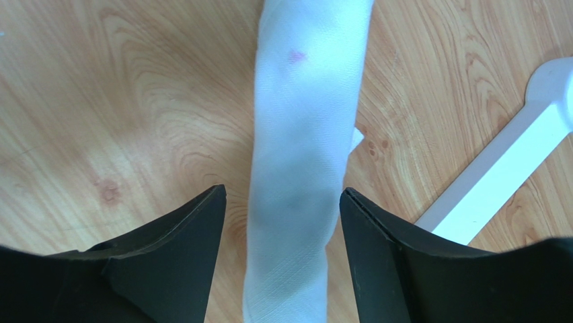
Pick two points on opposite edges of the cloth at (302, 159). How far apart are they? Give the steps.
Actual size ≈ 5.2 cm
Edge pixels: (253, 153), (346, 166)
Size in the image = √((346 − 253)² + (166 − 153)²) = 94 px
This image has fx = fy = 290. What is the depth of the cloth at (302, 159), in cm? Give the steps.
Depth = focal length × actual size / size in the image = 290 × 5.2 / 94 = 16.0 cm
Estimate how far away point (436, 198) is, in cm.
21.7
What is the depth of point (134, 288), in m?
0.06
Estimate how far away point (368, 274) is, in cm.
10.0
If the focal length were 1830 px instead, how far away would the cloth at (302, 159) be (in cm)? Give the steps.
Depth = focal length × actual size / size in the image = 1830 × 5.2 / 94 = 101.2 cm
